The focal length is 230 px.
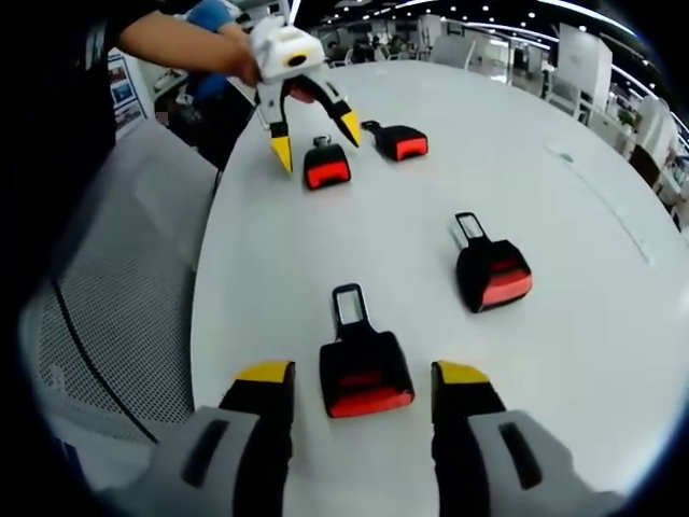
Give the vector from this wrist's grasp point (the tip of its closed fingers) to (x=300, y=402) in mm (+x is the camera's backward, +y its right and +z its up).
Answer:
(-2, -39, -31)

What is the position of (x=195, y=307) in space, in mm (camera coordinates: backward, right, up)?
(-183, -157, -44)

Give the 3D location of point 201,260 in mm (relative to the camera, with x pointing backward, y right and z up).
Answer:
(-219, -174, 3)

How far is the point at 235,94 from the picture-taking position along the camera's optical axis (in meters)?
0.75

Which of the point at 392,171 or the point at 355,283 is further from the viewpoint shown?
the point at 392,171

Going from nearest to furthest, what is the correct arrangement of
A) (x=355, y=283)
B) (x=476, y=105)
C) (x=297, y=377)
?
(x=297, y=377), (x=355, y=283), (x=476, y=105)

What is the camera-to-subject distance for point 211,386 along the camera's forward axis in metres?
0.14

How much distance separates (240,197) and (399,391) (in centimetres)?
29.3

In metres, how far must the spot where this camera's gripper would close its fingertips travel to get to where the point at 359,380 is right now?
0.02

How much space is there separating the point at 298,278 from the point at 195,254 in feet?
0.60

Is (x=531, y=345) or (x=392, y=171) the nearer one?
(x=531, y=345)

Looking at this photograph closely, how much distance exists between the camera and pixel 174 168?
25.6cm

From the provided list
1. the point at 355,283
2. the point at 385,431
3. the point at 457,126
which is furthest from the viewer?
the point at 457,126

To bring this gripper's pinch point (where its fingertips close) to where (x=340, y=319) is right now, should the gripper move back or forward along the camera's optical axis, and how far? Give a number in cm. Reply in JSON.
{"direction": "forward", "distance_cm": 2.7}

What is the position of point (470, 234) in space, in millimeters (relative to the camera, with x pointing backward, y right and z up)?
(-174, 100, 24)

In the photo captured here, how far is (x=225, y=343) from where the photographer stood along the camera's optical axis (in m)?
0.16

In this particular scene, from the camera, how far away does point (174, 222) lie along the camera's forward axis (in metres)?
0.24

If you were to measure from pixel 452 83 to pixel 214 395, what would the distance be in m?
0.97

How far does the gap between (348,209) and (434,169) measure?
0.12 meters

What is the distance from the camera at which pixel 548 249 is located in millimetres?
159

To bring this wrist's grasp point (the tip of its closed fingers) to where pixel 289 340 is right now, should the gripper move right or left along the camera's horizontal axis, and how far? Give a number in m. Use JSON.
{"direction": "left", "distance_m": 0.051}

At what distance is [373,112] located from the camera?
15.24 inches

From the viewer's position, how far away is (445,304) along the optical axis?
0.15 metres

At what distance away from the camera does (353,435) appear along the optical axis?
0.364 feet

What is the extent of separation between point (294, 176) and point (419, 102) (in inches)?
14.32

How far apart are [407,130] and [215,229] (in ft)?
0.90

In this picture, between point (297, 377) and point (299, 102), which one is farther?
point (299, 102)
